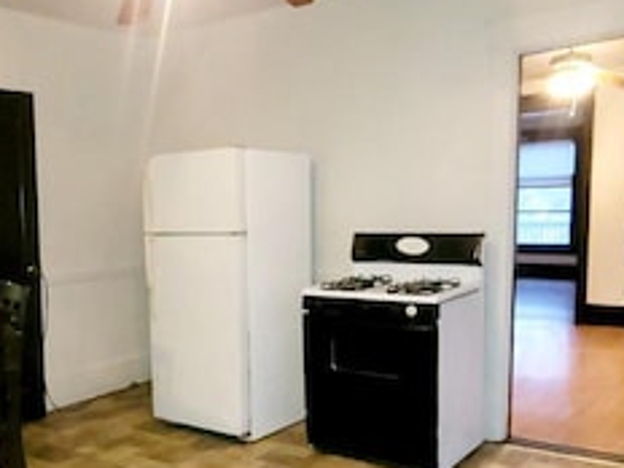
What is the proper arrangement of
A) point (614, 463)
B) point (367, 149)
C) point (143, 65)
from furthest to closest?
point (143, 65) → point (367, 149) → point (614, 463)

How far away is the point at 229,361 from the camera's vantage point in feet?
12.3

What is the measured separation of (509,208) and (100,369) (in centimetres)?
283

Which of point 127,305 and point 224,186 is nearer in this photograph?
point 224,186

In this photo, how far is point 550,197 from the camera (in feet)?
31.3

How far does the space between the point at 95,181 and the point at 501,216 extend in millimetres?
2628

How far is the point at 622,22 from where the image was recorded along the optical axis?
347cm

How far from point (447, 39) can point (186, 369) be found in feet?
7.56

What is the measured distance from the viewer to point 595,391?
4841 millimetres

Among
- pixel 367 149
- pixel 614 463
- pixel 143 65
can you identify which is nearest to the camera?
pixel 614 463

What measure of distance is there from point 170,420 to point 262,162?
1.61 meters

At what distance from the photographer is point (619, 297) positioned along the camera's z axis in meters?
7.33

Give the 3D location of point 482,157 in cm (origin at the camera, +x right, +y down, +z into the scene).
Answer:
(87, -39, 382)

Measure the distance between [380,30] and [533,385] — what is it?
2.66 meters

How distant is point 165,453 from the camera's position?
3.57 metres

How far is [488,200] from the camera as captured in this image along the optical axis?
3.82 m

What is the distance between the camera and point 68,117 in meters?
4.48

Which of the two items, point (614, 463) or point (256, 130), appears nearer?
point (614, 463)

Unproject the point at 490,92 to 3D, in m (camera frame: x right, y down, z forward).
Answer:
(0.89, -0.72, 3.79)

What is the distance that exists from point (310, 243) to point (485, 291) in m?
1.09

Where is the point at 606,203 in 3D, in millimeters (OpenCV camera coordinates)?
(2861, -281, 7367)

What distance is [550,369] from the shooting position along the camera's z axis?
5.48 metres

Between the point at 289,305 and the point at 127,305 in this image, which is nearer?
the point at 289,305
